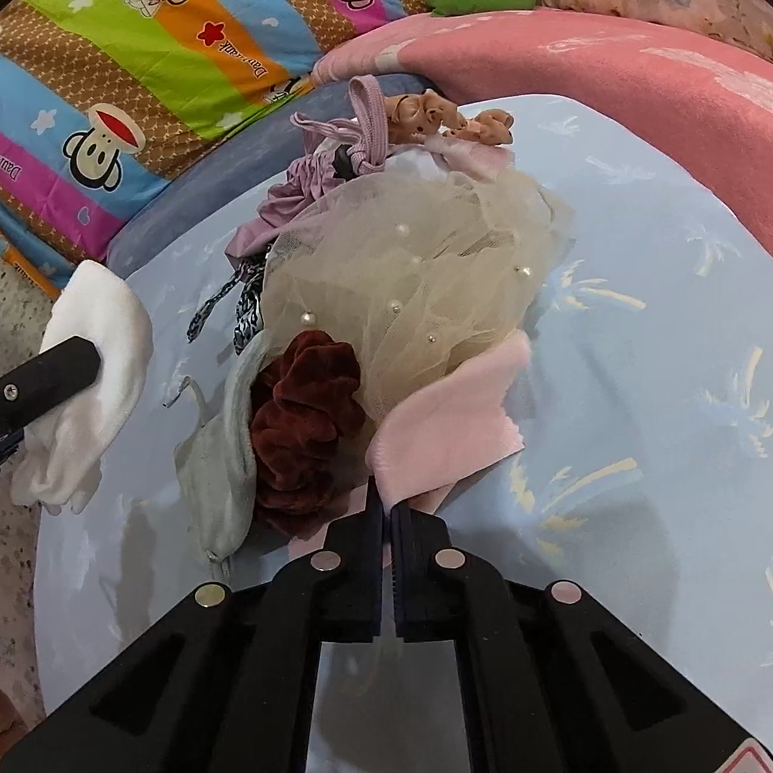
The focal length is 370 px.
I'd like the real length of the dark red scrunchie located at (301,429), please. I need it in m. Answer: about 0.070 meters
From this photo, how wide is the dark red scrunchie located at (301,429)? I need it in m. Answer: about 0.036 meters
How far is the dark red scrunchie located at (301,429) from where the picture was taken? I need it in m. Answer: about 0.108 meters
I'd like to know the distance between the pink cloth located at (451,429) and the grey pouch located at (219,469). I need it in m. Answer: about 0.084 meters
